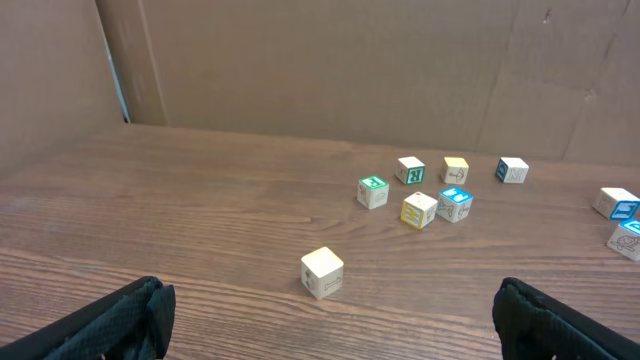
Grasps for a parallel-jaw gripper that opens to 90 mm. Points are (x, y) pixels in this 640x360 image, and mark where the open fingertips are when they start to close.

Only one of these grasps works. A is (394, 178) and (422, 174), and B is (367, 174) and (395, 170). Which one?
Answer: A

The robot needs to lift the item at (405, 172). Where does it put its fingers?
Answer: [[392, 169], [413, 186]]

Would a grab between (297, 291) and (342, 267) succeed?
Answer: Yes

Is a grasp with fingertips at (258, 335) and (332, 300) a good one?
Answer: No

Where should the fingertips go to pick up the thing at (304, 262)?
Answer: [[280, 279], [362, 280]]

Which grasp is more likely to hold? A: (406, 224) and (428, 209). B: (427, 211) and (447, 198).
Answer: A

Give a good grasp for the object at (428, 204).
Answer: [[396, 211], [438, 222]]

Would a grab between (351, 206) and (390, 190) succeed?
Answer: Yes

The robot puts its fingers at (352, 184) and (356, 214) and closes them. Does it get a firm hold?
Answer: No

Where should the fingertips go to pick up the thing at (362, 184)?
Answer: [[349, 195], [394, 200]]

